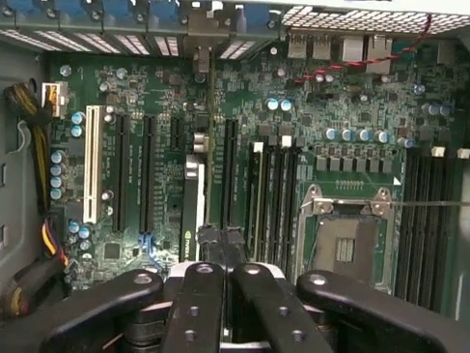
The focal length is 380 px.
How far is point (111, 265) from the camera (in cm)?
29.4
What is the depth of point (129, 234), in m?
0.29
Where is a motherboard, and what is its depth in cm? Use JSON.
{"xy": [267, 145], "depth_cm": 27.9}
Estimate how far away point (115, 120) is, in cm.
28.2
